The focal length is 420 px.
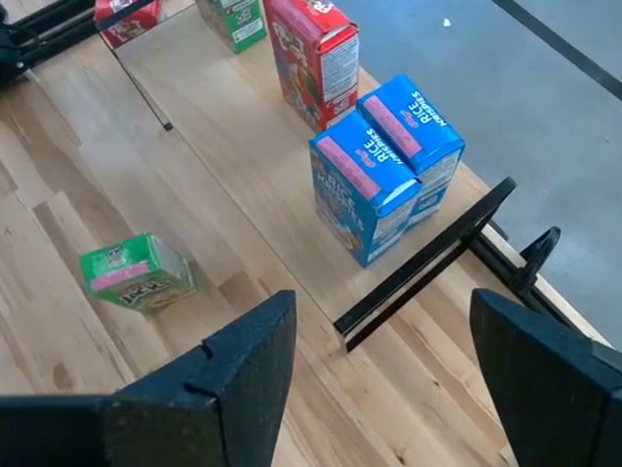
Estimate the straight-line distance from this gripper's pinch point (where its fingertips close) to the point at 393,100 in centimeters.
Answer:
20.9

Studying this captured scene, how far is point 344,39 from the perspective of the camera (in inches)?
12.28

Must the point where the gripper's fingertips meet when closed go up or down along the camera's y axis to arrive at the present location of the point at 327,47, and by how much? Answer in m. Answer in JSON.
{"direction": "up", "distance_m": 0.157}

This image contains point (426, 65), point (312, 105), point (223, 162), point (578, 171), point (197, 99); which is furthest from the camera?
point (426, 65)

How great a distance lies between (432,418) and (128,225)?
0.447m

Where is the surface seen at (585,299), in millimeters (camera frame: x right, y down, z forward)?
(901, 215, 1298)

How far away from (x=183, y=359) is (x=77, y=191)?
0.608 m

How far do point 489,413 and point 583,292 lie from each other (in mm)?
1105

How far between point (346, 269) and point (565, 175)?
4.687ft

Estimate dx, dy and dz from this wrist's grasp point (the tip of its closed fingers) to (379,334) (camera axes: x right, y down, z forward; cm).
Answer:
(6.1, 10.1, 38.7)

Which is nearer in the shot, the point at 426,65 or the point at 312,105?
the point at 312,105

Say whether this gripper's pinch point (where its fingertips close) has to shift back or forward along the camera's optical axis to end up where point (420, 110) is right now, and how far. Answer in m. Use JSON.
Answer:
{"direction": "forward", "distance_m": 0.170}

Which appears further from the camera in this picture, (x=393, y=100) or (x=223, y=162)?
(x=223, y=162)

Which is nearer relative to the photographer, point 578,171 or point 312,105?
point 312,105

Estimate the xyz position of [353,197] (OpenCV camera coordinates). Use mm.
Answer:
(29, -24, 281)

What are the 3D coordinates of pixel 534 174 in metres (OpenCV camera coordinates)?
(0.820, -0.217, 1.469)

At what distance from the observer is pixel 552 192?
4.717ft

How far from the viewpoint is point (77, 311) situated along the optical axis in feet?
1.755

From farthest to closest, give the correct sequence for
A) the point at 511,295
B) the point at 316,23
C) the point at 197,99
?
the point at 511,295 → the point at 197,99 → the point at 316,23

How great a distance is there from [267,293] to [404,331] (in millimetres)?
173

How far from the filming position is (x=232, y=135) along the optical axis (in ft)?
1.419

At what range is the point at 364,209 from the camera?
274mm

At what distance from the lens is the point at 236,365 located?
69mm

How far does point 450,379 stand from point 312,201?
0.263 meters

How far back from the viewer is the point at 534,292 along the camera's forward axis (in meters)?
0.482

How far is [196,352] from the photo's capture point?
74 millimetres

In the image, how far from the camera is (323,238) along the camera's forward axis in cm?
38.5
